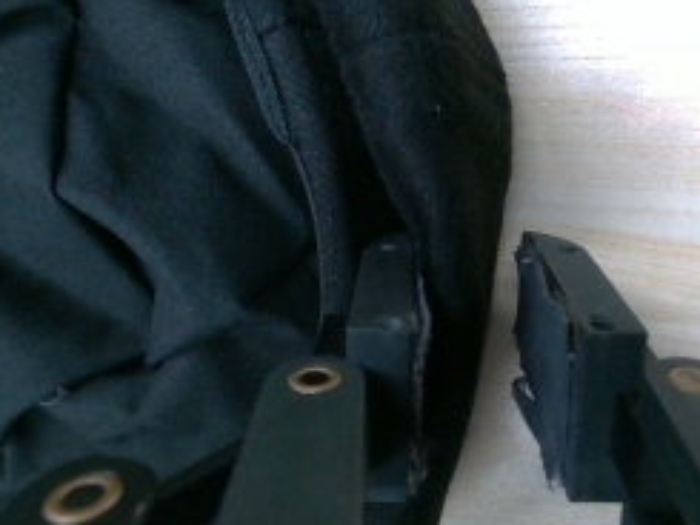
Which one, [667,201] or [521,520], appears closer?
[667,201]

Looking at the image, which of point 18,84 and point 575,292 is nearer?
point 575,292

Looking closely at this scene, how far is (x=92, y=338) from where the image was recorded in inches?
4.08

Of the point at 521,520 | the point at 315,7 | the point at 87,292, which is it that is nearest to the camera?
the point at 315,7

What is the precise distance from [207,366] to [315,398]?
3.2 cm

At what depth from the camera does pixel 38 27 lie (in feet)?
0.37

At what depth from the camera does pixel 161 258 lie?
87mm

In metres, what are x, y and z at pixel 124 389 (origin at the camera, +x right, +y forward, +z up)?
(-0.035, 0.103, -0.020)

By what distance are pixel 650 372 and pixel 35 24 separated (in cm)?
11.4

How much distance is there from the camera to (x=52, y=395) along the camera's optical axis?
4.10 inches

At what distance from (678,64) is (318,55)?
70 mm

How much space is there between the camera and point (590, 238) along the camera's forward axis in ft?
0.39

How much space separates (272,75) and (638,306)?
0.08 meters

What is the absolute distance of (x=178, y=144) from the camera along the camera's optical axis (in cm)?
9.6

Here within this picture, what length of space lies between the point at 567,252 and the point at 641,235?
0.03 meters

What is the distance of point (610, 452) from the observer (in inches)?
2.93

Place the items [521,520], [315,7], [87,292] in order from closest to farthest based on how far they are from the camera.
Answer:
1. [315,7]
2. [87,292]
3. [521,520]

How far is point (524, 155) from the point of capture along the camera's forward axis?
0.12 m

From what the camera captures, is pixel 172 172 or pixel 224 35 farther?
pixel 224 35

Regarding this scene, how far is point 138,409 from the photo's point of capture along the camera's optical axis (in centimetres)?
10.1

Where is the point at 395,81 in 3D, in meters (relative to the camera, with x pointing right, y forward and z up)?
(0.005, 0.071, 0.021)

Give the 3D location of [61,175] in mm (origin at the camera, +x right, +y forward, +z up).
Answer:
(-43, 99, 13)
